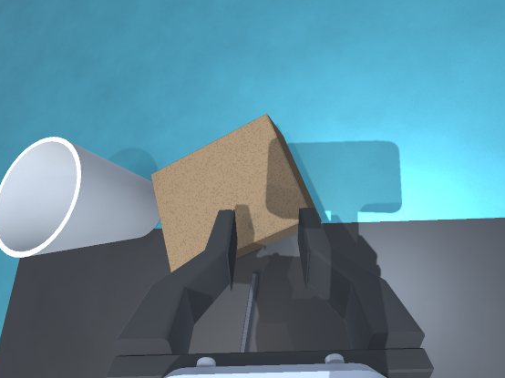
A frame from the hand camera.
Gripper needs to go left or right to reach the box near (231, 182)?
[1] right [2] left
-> 2
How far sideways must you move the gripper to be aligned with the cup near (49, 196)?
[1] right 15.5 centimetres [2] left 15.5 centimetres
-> 2
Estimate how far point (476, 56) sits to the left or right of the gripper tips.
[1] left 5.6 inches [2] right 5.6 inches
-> 2
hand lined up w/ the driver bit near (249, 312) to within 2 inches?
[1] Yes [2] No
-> 2
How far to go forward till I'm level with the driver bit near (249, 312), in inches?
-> 0.2 inches
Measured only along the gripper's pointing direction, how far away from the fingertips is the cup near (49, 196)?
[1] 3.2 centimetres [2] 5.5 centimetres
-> 2
